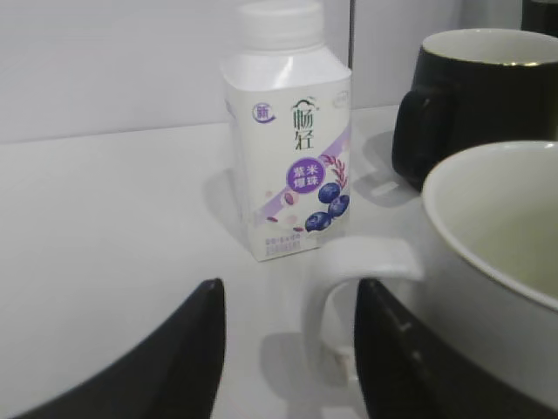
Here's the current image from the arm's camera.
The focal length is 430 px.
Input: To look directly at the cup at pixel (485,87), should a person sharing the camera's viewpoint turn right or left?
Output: Right
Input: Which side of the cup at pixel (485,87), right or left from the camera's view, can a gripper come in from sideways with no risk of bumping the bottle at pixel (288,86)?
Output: Right
